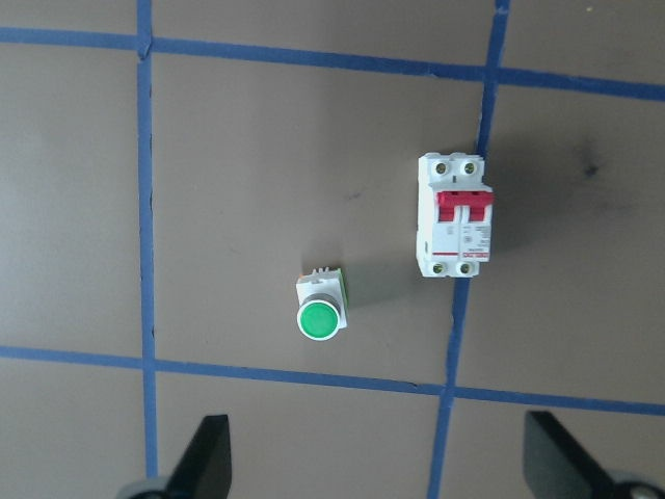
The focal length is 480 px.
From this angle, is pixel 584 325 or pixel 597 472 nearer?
pixel 597 472

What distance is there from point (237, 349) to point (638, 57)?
35.2 centimetres

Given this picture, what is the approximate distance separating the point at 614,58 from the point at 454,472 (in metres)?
0.332

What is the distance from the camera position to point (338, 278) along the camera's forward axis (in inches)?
13.00

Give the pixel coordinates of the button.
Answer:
(319, 313)

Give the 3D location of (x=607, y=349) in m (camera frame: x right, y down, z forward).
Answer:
(0.204, 0.078, 0.364)

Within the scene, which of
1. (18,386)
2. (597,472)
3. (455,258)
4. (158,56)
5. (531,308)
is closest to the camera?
(597,472)

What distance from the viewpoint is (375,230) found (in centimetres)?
35.1

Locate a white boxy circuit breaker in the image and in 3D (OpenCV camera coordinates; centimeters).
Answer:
(455, 216), at (6.8, -1.7, 27.9)

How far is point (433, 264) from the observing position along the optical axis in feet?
1.014

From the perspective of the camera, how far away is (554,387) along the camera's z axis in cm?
37.3

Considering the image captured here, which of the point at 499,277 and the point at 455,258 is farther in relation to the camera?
the point at 499,277

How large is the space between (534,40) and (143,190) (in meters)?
0.291

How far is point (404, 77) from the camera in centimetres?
32.7

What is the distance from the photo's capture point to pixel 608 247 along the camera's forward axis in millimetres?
346

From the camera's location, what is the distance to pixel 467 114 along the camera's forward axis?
330 mm

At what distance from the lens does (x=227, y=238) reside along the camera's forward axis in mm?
358

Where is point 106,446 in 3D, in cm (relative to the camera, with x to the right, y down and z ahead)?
(-19.5, 16.8, 40.4)

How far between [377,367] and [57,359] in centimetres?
25.8
